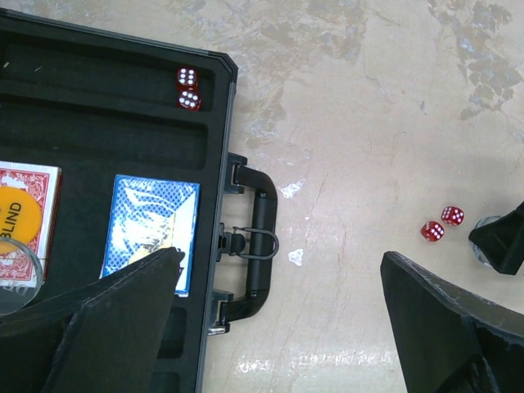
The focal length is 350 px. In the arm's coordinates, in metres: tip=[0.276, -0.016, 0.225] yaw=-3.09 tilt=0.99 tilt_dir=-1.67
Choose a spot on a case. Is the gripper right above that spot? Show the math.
Case: pixel (61, 92)
Going straight down, the gripper lands at: (242, 250)
Gap right in the picture: about -0.151 m
Gap up in the picture: about 0.125 m
Picture right, in the arm's axes = (cos(yaw), sin(yaw)) = (cos(-3.09), sin(-3.09)) = (-0.999, -0.052)
Picture up, in the arm's axes = (-sin(yaw), cos(yaw)) = (0.052, -0.999)
Move = gap right * picture right + gap up * picture up = -0.151 * (-0.999, -0.052) + 0.125 * (0.052, -0.999) = (0.157, -0.117) m
Goal = tip + move = (0.276, -0.016) + (0.157, -0.117) = (0.433, -0.133) m
Length of the move = sqrt(0.157^2 + (-0.117)^2) = 0.196 m
Lined up (within 0.02 m)? 0.196 >= 0.02, so no
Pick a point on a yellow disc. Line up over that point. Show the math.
Yellow disc: pixel (2, 214)
Going straight down, the gripper lands at: (242, 250)
Gap right in the picture: about -0.179 m
Gap up in the picture: about 0.024 m
Picture right, in the arm's axes = (cos(yaw), sin(yaw)) = (cos(-3.09), sin(-3.09)) = (-0.999, -0.052)
Picture up, in the arm's axes = (-sin(yaw), cos(yaw)) = (0.052, -0.999)
Move = gap right * picture right + gap up * picture up = -0.179 * (-0.999, -0.052) + 0.024 * (0.052, -0.999) = (0.180, -0.015) m
Goal = tip + move = (0.276, -0.016) + (0.180, -0.015) = (0.456, -0.031) m
Length of the move = sqrt(0.180^2 + (-0.015)^2) = 0.181 m
Lined up before the move (within 0.02 m)? 0.181 >= 0.02, so no
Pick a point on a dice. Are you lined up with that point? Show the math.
Dice: pixel (433, 229)
Going straight down, the gripper lands at: (242, 250)
Gap right in the picture: about 0.212 m
Gap up in the picture: about 0.023 m
Picture right, in the arm's axes = (cos(yaw), sin(yaw)) = (cos(-3.09), sin(-3.09)) = (-0.999, -0.052)
Picture up, in the arm's axes = (-sin(yaw), cos(yaw)) = (0.052, -0.999)
Move = gap right * picture right + gap up * picture up = 0.212 * (-0.999, -0.052) + 0.023 * (0.052, -0.999) = (-0.211, -0.034) m
Goal = tip + move = (0.276, -0.016) + (-0.211, -0.034) = (0.065, -0.050) m
Length of the move = sqrt((-0.211)^2 + (-0.034)^2) = 0.214 m
Lined up (within 0.02 m)? 0.214 >= 0.02, so no
